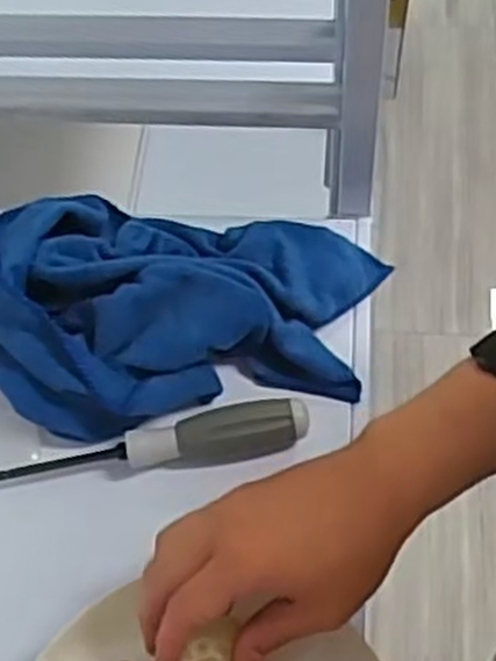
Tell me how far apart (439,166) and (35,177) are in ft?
3.762

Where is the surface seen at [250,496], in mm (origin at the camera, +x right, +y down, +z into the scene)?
(1, 86, 472)

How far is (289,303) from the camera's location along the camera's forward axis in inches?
24.19

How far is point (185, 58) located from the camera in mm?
656

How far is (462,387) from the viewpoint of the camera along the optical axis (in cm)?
45.3

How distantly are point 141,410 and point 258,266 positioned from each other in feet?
0.402

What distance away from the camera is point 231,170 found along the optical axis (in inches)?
43.44

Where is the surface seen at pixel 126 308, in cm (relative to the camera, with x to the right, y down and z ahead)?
(-8.0, -1.4, 60.4)

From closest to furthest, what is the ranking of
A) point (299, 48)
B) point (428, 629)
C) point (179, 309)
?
1. point (179, 309)
2. point (299, 48)
3. point (428, 629)

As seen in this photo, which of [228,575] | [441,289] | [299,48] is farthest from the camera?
[441,289]

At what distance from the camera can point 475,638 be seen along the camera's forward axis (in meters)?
1.448

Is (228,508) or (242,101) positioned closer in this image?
(228,508)

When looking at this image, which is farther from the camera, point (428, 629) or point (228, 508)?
point (428, 629)

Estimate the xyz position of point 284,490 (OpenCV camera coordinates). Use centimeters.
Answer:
(1.9, 8.2, 47.1)

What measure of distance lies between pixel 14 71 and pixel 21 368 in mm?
223

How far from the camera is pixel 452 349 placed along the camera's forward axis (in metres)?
1.755

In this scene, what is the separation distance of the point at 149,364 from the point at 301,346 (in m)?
0.104

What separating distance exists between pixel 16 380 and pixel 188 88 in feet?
0.766

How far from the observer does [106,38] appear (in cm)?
66.3

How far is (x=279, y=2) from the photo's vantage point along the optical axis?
91.8 centimetres

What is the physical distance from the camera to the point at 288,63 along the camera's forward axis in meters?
0.648

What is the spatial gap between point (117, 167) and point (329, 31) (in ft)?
1.675

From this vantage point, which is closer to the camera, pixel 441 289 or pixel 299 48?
pixel 299 48
